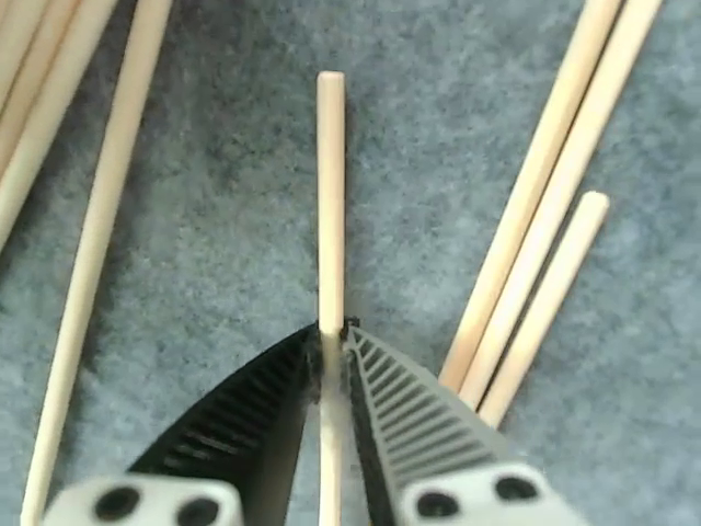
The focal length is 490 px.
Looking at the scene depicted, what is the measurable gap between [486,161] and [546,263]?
0.027 m

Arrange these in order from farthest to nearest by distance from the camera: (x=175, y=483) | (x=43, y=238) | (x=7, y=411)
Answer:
1. (x=7, y=411)
2. (x=43, y=238)
3. (x=175, y=483)

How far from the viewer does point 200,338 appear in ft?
0.423

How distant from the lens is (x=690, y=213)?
0.349 feet

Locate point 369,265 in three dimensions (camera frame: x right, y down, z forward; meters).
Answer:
(0.005, 0.001, 0.117)

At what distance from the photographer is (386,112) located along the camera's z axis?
10.5 cm

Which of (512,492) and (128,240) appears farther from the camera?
(128,240)

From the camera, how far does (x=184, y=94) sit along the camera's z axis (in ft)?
0.351

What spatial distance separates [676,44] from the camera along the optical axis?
0.095 metres

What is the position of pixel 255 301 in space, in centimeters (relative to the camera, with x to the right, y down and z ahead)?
(-2.4, 1.0, 12.4)

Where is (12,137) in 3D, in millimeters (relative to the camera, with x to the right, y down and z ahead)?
(-74, -27, 109)

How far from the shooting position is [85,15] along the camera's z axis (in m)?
0.098

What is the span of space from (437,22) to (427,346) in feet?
0.241

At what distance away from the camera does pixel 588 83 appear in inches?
3.80

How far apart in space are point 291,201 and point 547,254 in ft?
0.194

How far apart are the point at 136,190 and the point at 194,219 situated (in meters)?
0.015

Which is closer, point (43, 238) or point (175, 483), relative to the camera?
point (175, 483)

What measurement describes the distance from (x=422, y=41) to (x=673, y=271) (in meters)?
0.075

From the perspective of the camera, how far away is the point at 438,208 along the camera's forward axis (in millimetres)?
111

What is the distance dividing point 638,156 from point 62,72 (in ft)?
0.396

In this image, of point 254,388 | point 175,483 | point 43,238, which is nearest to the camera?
point 175,483

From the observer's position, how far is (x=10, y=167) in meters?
0.111

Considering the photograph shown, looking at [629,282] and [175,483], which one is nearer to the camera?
[175,483]
